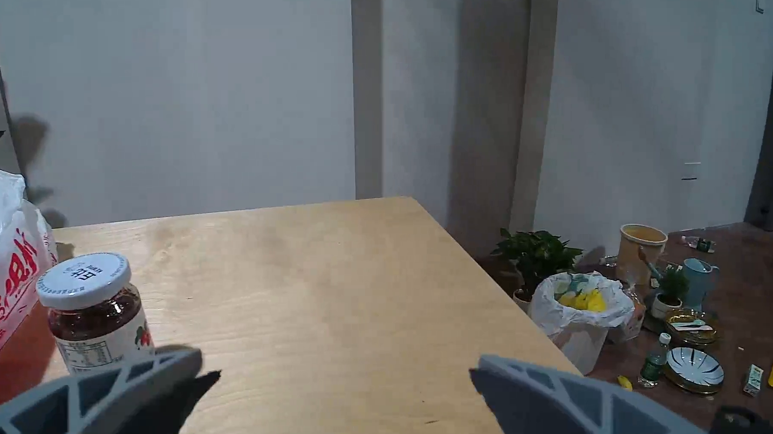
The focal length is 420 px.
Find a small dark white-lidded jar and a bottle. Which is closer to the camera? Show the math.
Small dark white-lidded jar: pixel (91, 298), depth ≈ 22.7 cm
Bottle: pixel (658, 357), depth ≈ 125.7 cm
Depths: 22.7 < 125.7
Closer: small dark white-lidded jar
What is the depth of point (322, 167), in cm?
152.9
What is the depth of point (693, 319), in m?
1.344
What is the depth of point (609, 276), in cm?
184.9
